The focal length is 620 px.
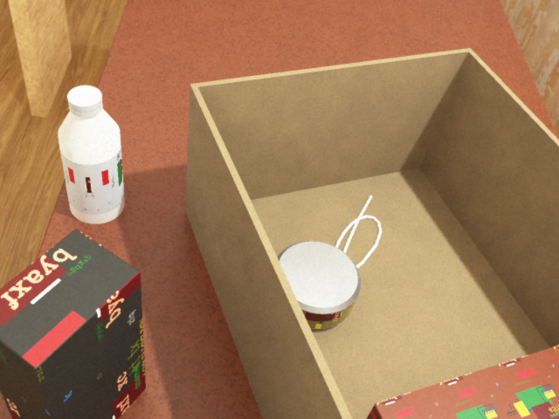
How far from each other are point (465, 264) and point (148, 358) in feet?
1.139

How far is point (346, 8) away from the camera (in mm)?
1010

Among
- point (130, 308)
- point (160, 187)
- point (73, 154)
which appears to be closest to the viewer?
point (130, 308)

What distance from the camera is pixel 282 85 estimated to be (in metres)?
0.586

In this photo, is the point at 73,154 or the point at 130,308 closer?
the point at 130,308

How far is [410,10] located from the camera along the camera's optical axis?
1033 mm

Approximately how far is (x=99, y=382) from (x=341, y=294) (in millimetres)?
237

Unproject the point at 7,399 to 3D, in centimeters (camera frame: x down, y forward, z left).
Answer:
(13.9, 44.6, 19.9)

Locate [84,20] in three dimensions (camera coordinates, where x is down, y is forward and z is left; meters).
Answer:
(-0.756, 2.455, 0.781)

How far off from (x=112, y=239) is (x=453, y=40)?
639 millimetres

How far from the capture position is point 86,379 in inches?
16.50

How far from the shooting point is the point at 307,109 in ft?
2.041

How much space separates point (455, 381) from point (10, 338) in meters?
0.334

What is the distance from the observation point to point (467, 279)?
662 mm

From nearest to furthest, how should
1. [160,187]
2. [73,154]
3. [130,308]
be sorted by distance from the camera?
[130,308] < [73,154] < [160,187]

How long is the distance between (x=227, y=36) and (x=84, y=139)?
40.8cm

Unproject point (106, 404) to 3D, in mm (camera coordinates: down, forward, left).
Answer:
(151, 474, 133)

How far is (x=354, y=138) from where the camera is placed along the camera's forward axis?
0.682 meters

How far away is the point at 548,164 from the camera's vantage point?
0.577 meters

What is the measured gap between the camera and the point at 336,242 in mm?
671

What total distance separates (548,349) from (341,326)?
0.180 meters
